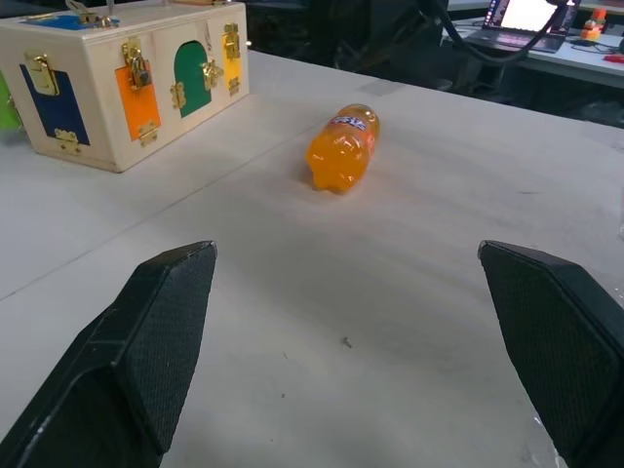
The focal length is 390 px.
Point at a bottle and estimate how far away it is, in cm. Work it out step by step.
Location: (338, 155)
Edge pixels: (317, 135), (369, 161)
Size in the image = sqrt((369 - 317)^2 + (161 - 135)^2) = 58 px
Real size ≈ 5.0 cm
Distance from the camera = focal length * real size / size in the image = 390 * 5.0 / 58 = 33.6 cm
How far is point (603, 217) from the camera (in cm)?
32.6
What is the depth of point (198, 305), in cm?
8.9
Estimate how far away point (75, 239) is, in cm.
27.7
